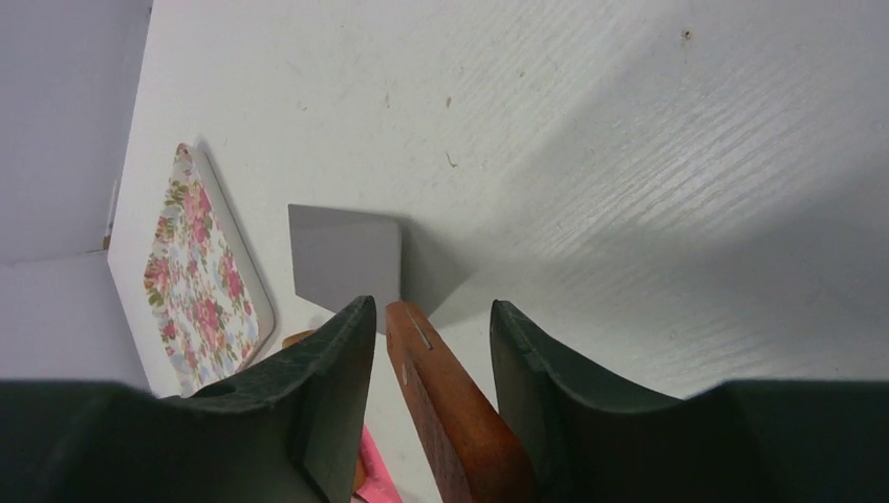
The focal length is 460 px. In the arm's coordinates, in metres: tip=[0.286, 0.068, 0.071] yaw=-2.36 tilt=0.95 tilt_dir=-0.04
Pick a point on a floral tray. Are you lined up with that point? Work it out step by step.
Floral tray: at (211, 306)
Where the gripper would land if lowered straight down: (543, 265)
Offset right in the image ~ -0.391 m
Offset up in the image ~ -0.117 m
Image right, in the arm's axes = (cos(yaw), sin(yaw)) = (cos(-2.36), sin(-2.36)) = (-0.710, -0.704)
Image up, in the arm's axes = (-sin(yaw), cos(yaw)) = (0.704, -0.710)
Move = offset right * image right + offset up * image up = -0.391 * (-0.710, -0.704) + (-0.117) * (0.704, -0.710) = (0.195, 0.358) m
New position = tip + move = (0.286, 0.068) + (0.195, 0.358) = (0.481, 0.426) m
Length of the move = sqrt(0.195**2 + 0.358**2) = 0.408 m
Lined up (within 0.02 m)? 0.408 >= 0.02, so no
